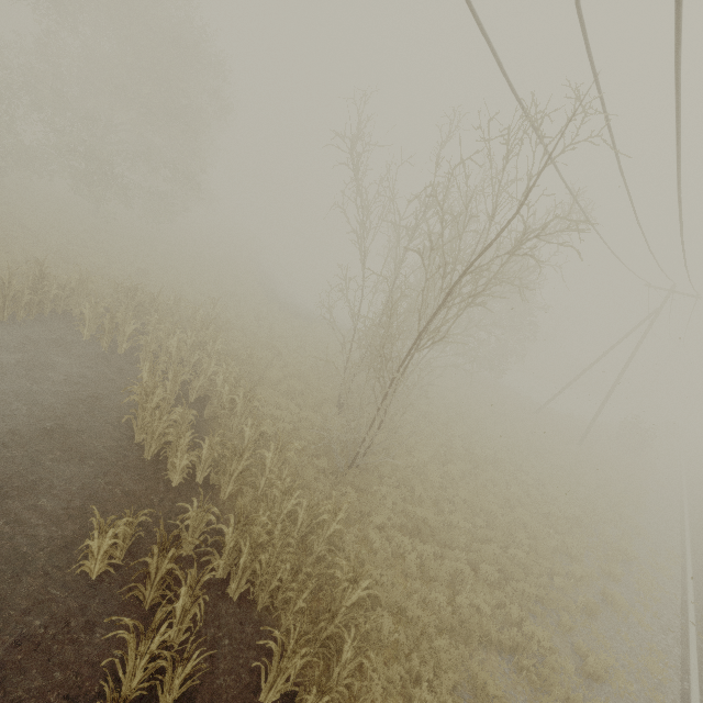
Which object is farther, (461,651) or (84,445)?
(84,445)

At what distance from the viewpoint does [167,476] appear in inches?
332

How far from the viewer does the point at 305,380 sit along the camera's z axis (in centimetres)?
1672

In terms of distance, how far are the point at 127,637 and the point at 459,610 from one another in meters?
7.01

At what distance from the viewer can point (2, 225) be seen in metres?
18.3

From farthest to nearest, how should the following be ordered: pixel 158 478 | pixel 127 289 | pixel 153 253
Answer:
pixel 153 253 > pixel 127 289 > pixel 158 478

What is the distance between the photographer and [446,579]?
9.18 meters

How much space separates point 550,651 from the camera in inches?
328

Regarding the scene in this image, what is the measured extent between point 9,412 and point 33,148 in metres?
27.2

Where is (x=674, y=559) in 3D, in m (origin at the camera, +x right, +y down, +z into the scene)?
(13.88, 8.93, 15.09)

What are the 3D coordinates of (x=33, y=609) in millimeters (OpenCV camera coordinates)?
(-5057, 4096, 5590)

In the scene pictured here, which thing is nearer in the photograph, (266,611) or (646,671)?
(266,611)

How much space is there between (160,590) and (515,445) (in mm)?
18492

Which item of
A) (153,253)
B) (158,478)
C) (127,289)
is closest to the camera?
(158,478)

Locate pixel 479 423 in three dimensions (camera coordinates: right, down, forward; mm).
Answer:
(7640, 4295, 20984)

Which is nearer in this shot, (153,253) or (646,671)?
(646,671)

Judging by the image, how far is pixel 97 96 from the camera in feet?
84.3

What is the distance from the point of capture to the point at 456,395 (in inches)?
939

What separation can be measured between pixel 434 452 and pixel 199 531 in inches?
409

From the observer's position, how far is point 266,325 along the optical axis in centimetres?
2100

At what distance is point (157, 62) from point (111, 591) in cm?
2916

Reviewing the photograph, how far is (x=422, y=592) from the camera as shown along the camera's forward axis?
8594 mm
